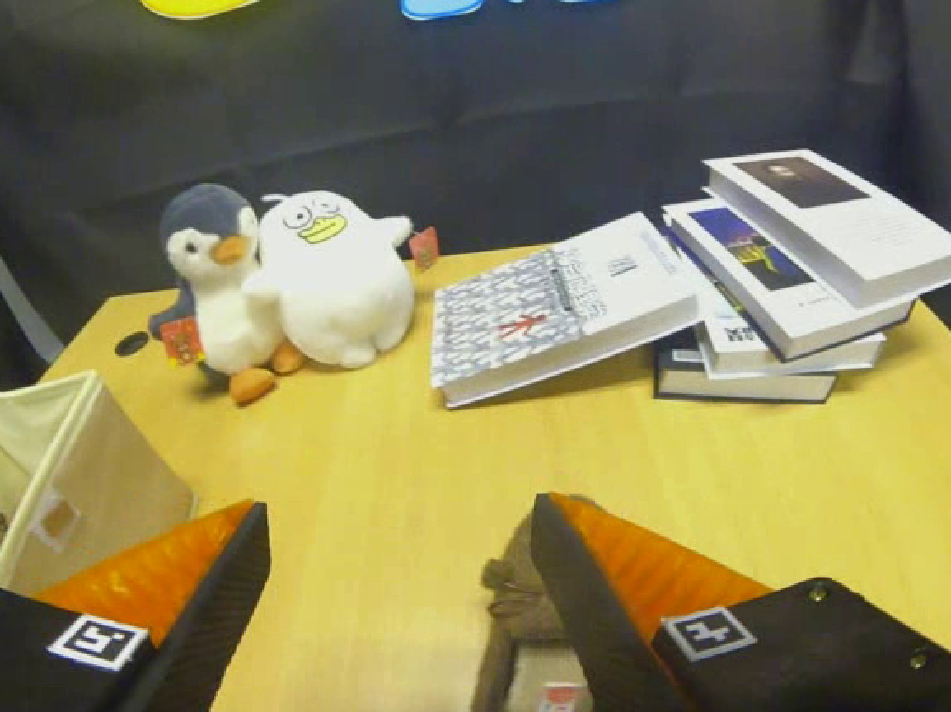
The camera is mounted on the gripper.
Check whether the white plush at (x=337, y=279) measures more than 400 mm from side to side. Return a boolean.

false

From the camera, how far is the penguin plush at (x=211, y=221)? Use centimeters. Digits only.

48.3

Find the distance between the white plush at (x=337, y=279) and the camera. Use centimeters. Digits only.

51.2

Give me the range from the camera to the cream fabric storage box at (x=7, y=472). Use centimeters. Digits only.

37.3

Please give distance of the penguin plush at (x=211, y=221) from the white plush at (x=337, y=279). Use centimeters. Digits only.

13.5

